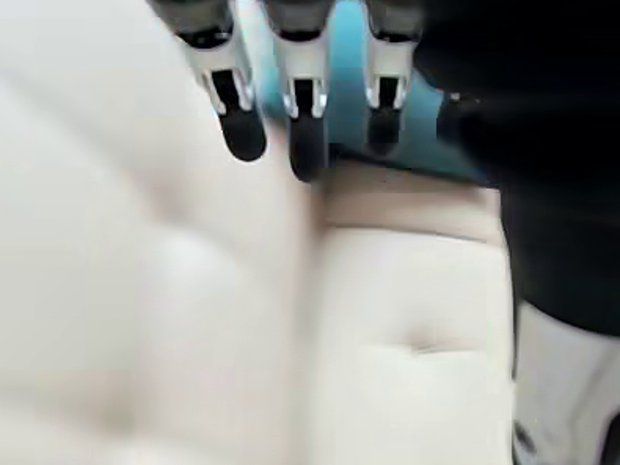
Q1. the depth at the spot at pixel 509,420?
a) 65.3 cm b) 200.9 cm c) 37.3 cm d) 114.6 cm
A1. a

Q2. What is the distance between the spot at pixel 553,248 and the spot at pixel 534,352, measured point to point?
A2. 2.1 cm.

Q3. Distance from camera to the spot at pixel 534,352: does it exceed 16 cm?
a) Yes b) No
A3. b

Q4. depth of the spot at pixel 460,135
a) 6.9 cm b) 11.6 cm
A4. a

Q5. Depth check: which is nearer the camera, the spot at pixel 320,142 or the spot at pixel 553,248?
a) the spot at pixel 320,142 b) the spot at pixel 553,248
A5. b

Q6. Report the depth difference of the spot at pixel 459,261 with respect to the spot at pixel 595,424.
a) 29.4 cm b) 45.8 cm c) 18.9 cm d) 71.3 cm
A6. d

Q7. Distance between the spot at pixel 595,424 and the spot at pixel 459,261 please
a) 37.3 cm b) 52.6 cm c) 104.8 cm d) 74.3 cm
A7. d

